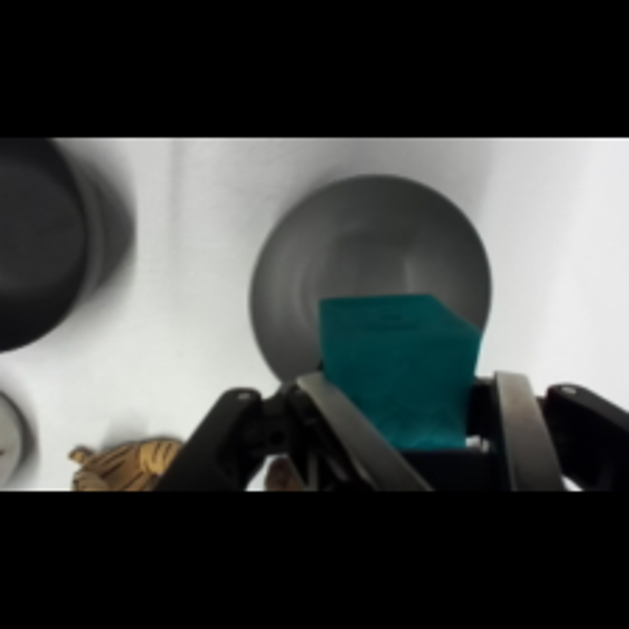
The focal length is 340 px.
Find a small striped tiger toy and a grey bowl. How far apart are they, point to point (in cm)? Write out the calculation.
Small striped tiger toy: at (136, 467), depth ≈ 30.5 cm
Grey bowl: at (360, 237), depth ≈ 28.9 cm
Difference in the image plane ≈ 28.5 cm
Depth difference = 30.5 − 28.9 = 1.6 cm
Total distance = √(difference in the image plane² + depth difference²) = √(28.5² + 1.6²) = 28.5 cm
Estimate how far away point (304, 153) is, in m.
0.28
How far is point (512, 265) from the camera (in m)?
0.30
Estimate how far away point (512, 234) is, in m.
0.30
